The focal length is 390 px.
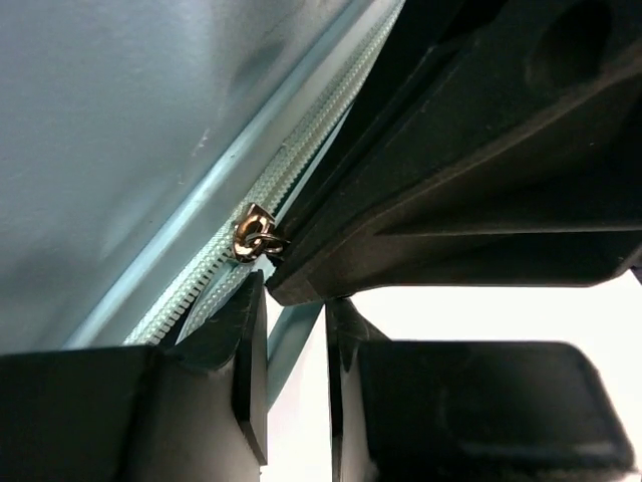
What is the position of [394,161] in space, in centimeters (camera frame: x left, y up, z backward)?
(-1.2, 1.4, -6.8)

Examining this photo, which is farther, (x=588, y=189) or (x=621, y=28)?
(x=588, y=189)

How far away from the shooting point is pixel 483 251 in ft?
0.323

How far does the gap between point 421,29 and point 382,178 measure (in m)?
0.025

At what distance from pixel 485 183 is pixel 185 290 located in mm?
95

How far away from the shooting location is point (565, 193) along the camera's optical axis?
0.075 metres

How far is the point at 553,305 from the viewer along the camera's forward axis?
0.829ft

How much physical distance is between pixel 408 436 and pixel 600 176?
64 millimetres

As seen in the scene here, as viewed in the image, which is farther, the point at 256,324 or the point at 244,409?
the point at 256,324

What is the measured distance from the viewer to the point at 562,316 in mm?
253

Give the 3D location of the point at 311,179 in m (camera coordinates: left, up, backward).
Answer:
(0.003, 0.014, -0.089)

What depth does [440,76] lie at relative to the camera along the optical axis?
0.197 ft

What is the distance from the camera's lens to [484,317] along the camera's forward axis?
0.241m

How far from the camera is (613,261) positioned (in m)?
0.084

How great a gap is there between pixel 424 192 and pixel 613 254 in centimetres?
4.8

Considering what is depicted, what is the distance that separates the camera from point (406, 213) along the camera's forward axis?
0.079 meters

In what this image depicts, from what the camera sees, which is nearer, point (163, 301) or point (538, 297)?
point (163, 301)
